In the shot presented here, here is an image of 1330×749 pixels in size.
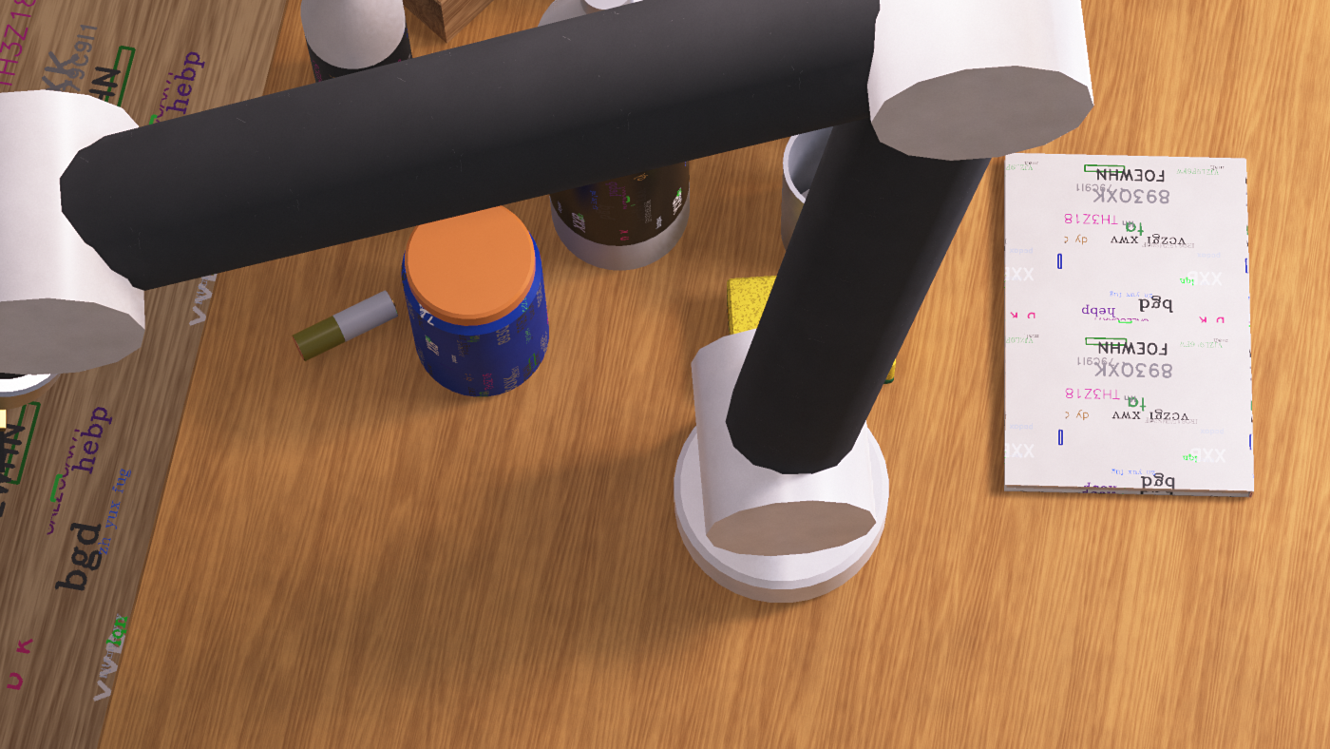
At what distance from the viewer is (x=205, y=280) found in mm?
3110

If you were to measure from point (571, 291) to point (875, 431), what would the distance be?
0.211m

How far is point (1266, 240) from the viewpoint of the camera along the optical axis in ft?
7.958

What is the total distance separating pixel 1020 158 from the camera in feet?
7.987

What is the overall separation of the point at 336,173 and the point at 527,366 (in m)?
0.598

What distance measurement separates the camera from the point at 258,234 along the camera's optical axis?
1809mm

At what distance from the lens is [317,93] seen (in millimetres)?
1803

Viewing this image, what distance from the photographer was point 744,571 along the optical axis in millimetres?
2316

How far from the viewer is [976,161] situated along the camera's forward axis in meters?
1.820

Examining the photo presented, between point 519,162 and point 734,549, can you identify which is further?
point 734,549

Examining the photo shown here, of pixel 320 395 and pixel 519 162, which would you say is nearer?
pixel 519 162

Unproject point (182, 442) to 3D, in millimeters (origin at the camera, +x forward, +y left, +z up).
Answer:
(2388, 299, -42)

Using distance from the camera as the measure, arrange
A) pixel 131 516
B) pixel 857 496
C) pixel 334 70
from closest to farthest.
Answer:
pixel 857 496
pixel 334 70
pixel 131 516

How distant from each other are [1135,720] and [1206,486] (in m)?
0.153

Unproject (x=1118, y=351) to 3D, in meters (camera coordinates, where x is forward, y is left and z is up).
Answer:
(2.387, -0.281, 0.014)

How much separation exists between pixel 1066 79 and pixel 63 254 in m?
0.482

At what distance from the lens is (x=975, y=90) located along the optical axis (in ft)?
5.564
